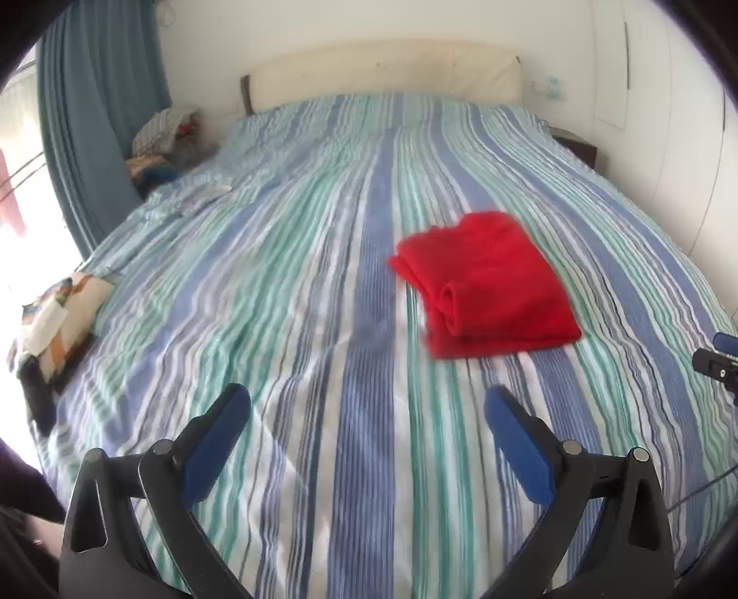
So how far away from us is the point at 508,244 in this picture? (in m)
Around 0.350 metres.
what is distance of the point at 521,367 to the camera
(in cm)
Around 25.8 centimetres.
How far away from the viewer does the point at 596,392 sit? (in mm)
Around 219 millimetres.
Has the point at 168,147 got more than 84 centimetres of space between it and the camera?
Yes.
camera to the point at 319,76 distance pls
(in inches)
Around 47.6 inches.
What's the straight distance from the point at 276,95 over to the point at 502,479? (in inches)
Around 75.2 inches.
